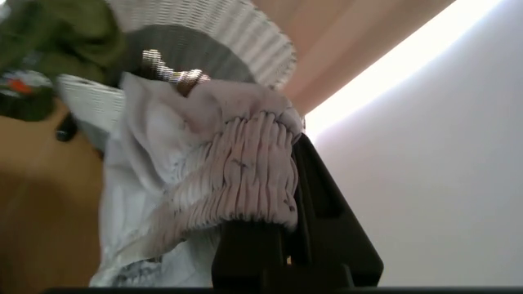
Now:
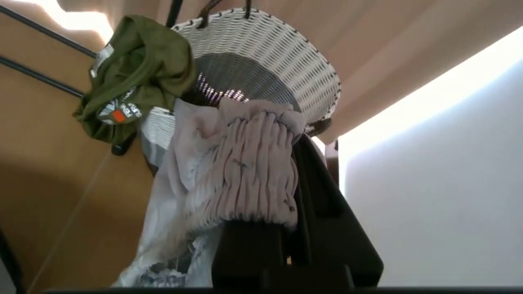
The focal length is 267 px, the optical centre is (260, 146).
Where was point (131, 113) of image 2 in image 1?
[39, 84]
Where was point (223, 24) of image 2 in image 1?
out of view
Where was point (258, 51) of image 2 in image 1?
[208, 22]
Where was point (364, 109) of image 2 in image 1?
[330, 85]
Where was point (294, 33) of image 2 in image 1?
[245, 1]
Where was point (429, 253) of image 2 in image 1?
[390, 226]
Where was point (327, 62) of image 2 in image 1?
[281, 32]
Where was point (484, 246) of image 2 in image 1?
[439, 214]
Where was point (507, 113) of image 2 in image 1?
[462, 80]
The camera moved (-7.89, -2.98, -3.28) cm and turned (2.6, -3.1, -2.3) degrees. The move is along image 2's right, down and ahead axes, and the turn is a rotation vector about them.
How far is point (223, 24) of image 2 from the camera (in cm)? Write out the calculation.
Same point in image 1: out of view, so can't triangulate
Estimated depth: about 57.4 cm
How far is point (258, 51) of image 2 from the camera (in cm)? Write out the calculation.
Same point in image 1: (208, 22)
Lens distortion: small
With the camera's turn undone = (208, 22) rotated by (-2.6, 3.1, 2.3) degrees = (228, 36)
Parallax in x = 228 - 258 = -30 px
Pixels from centre = 228 - 260 = -32 px
Depth = (focal length * move right - pixels from centre * move ahead) / parallax = (267 * (-7.89) - (-32) * (-3.28)) / (-30) = (-2106.63 - 104.96) / (-30) = -2211.59 / (-30) = 73.7 cm
